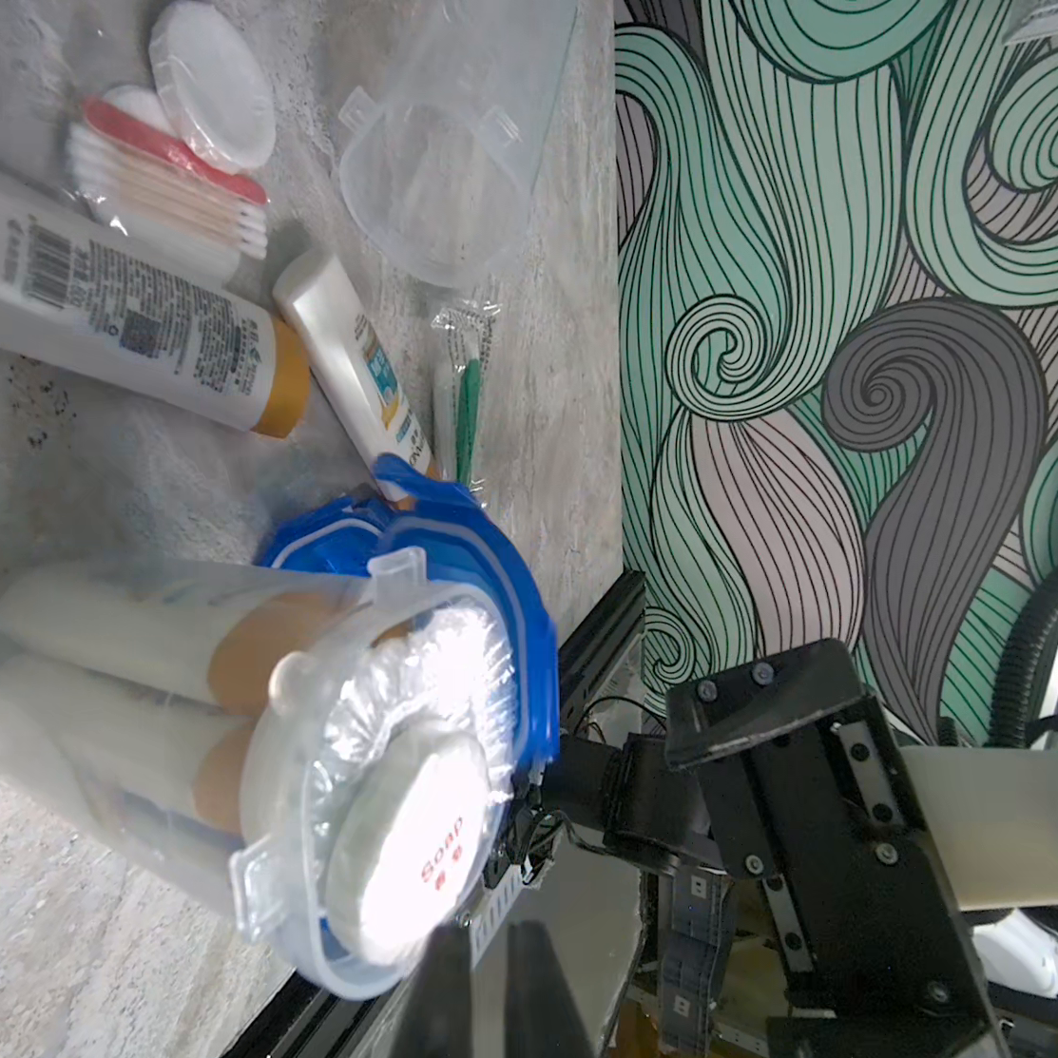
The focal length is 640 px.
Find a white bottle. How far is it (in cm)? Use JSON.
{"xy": [8, 271], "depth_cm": 15.8}
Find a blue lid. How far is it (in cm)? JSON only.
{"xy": [343, 532], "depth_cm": 28.6}
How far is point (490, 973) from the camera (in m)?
0.492
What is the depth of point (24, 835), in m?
0.198
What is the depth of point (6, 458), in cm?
18.2
